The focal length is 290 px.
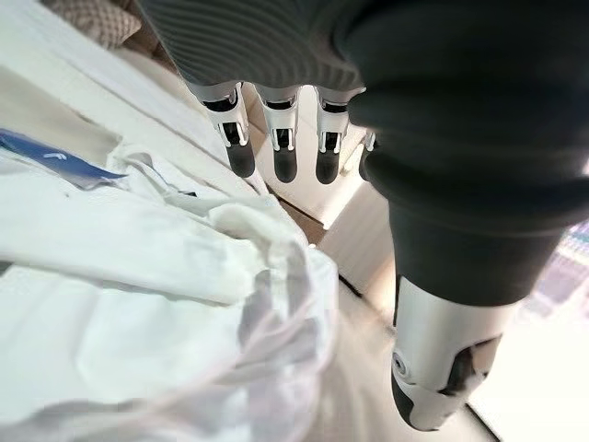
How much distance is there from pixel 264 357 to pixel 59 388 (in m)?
0.08

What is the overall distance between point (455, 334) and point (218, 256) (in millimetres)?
166

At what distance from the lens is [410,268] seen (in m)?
0.06

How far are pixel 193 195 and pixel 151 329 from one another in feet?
0.66

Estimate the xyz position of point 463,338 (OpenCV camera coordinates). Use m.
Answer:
(0.036, 0.021, 0.062)

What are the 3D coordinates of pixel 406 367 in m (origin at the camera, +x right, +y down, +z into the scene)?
(0.026, 0.032, 0.071)

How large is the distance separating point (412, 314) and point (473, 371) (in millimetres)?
18

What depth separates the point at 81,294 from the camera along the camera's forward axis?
122 mm

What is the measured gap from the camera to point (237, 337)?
131 millimetres

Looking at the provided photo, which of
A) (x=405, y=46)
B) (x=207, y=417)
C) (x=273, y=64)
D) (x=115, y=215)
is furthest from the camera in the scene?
(x=115, y=215)

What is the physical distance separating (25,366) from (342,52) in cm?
12.1

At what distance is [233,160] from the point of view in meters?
0.15

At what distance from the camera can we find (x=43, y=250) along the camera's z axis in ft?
0.41

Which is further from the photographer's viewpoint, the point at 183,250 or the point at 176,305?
the point at 183,250

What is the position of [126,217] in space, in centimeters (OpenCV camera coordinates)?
(-10.8, -1.4, 17.7)

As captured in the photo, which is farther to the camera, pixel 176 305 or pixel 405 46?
pixel 176 305

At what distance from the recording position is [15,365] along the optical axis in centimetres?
8.3

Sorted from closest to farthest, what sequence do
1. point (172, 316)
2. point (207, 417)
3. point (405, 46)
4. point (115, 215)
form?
point (405, 46)
point (207, 417)
point (172, 316)
point (115, 215)

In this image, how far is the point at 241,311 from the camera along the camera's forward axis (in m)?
0.14

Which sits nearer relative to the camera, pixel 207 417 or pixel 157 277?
pixel 207 417

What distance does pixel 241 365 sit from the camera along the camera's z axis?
5.10 inches

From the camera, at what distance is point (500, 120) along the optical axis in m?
0.04

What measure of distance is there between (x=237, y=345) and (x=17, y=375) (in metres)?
0.07
